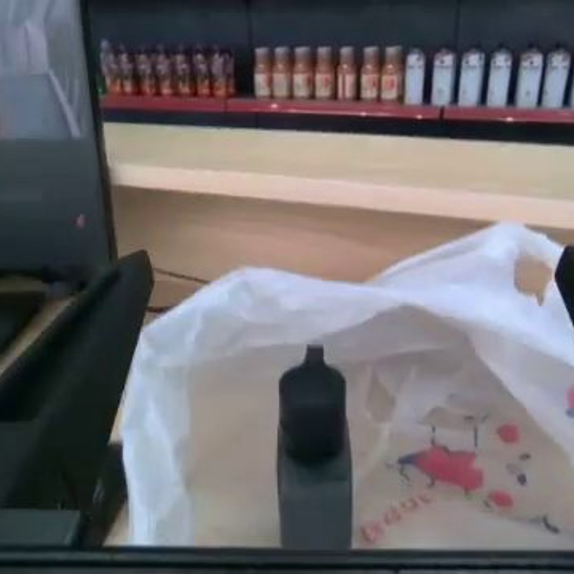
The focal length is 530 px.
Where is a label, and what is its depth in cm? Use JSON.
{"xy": [530, 74], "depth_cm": 150.0}
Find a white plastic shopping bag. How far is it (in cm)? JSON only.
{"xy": [493, 471], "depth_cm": 36.1}
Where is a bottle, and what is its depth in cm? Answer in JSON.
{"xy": [501, 61], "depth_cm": 149.9}
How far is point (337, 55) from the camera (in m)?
1.75
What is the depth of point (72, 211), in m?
0.42
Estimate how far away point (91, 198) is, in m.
0.41
